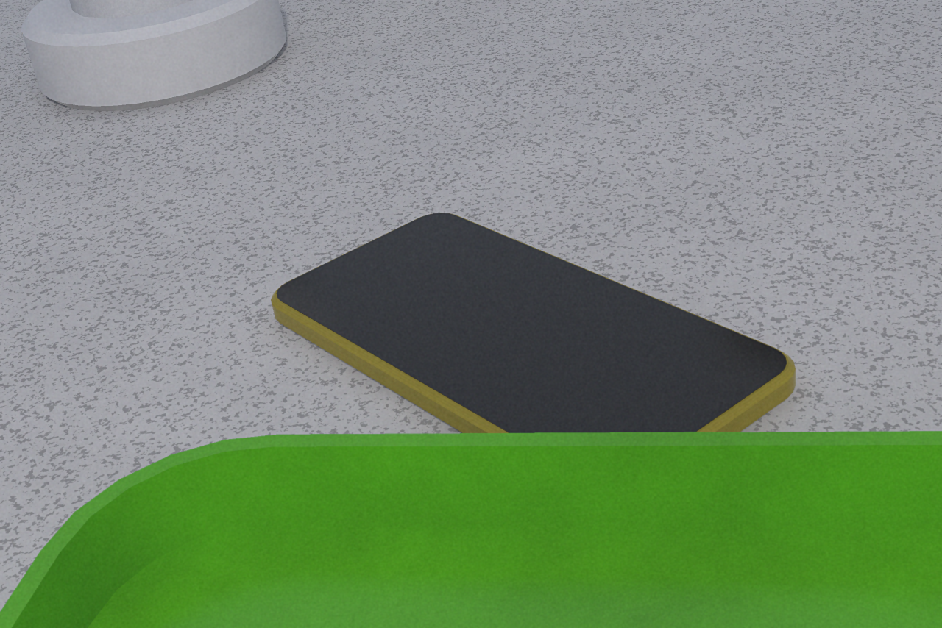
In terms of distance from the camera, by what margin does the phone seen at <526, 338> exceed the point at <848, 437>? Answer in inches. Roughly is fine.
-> 3 inches.
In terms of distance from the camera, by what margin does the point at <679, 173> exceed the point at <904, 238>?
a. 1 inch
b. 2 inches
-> b. 2 inches
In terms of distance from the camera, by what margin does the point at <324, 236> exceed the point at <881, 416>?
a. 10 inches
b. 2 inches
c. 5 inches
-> c. 5 inches
